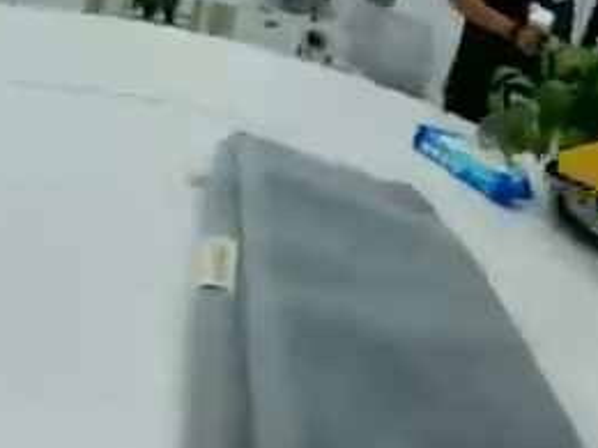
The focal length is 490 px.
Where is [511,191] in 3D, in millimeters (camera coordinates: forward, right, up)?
(602, 278, 52)

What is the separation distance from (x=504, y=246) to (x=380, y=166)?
0.523ft

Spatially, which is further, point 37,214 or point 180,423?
point 37,214

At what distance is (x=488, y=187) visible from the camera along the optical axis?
598 mm

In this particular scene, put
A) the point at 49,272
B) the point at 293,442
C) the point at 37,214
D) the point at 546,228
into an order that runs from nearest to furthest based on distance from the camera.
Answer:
the point at 293,442
the point at 49,272
the point at 37,214
the point at 546,228

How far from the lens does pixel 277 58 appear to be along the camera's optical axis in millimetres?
1040

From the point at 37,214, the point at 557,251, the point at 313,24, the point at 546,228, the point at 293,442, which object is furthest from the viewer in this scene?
the point at 313,24

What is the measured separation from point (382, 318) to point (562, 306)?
259mm

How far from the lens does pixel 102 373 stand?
0.17m

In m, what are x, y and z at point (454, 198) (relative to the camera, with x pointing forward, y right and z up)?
(0.540, 0.176, 0.034)

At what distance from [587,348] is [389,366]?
24.8 cm

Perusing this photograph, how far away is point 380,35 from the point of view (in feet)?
8.03

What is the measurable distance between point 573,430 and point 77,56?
66.5 cm

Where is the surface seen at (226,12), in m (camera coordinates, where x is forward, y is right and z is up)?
(2.621, -0.379, 1.236)

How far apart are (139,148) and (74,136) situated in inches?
2.06

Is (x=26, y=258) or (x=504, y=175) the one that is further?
(x=504, y=175)

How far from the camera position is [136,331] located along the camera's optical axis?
19.1 centimetres

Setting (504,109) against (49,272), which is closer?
(49,272)

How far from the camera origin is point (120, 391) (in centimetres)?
16.1

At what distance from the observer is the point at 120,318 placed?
7.68 inches

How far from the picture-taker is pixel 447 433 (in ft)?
0.60

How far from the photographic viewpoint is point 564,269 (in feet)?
1.64

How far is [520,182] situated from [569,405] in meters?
0.42
